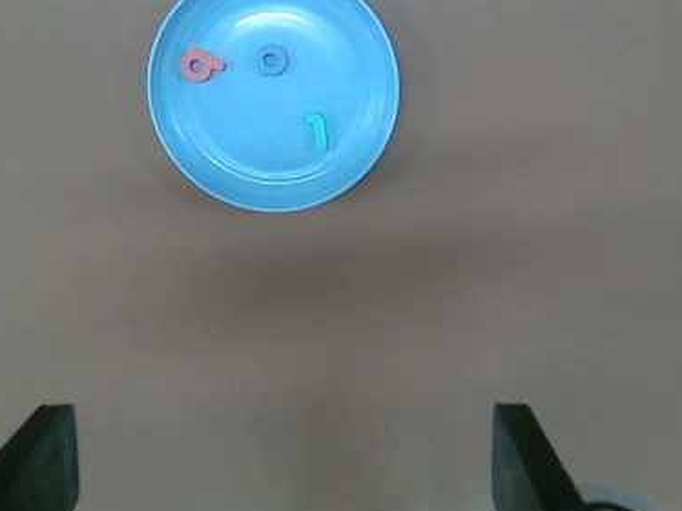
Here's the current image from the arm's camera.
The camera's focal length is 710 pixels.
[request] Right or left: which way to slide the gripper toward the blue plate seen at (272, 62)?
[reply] left
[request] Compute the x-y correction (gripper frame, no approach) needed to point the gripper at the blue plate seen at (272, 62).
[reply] 3.8 centimetres left; 9.8 centimetres up
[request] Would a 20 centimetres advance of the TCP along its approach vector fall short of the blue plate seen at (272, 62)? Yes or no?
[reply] yes
